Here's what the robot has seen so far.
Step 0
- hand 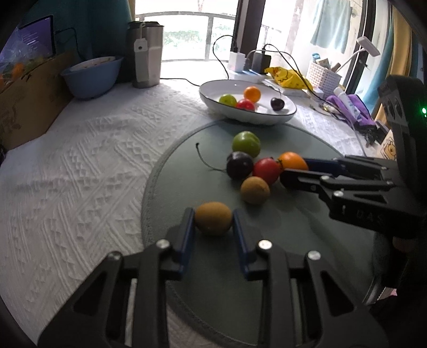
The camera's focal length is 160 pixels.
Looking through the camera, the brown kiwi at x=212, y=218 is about 108 mm away.
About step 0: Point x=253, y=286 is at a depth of 99 mm.
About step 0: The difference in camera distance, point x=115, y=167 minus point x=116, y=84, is -176 mm.
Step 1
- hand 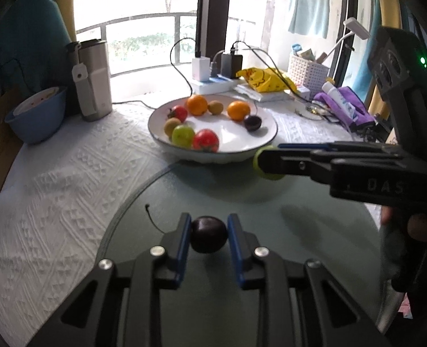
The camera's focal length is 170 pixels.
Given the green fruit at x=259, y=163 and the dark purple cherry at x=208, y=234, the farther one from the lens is the green fruit.
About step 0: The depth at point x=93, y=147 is 177 mm.
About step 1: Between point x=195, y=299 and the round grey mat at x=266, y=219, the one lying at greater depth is the round grey mat at x=266, y=219.
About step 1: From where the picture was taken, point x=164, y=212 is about 155 mm away.
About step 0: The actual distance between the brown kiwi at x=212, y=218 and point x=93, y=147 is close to 187 mm.
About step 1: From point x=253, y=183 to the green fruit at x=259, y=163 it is 56 mm.
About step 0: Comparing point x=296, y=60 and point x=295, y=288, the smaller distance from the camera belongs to point x=295, y=288.
